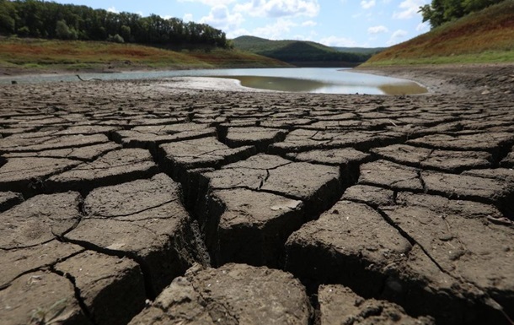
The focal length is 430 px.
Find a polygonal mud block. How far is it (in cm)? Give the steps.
Position in the image: (281, 180)
Edge pixels: (204, 173), (340, 188)
Size in pixels = sqrt((340 - 204)^2 + (188 - 173)^2) = 137 px
True size ≈ 27.0 cm
Distance from the camera = focal length * true size / size in pixels = 430 * 27.0 / 137 = 84.7 cm
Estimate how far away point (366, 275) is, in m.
0.710
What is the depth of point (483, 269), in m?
0.700
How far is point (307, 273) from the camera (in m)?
0.730
